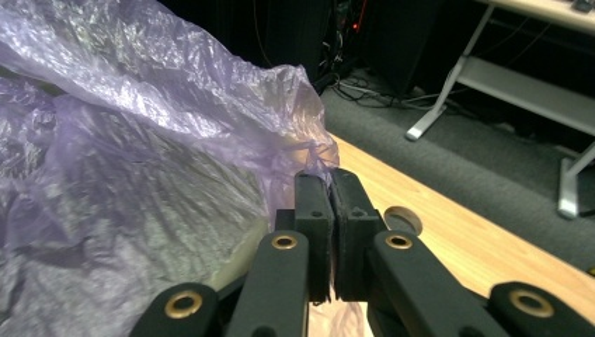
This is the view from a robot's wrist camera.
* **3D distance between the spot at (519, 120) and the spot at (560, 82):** 0.3 metres
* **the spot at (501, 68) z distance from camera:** 1.6 metres
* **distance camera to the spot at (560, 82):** 1.6 metres
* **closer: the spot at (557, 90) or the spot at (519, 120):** The spot at (557, 90)
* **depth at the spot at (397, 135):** 1.7 metres
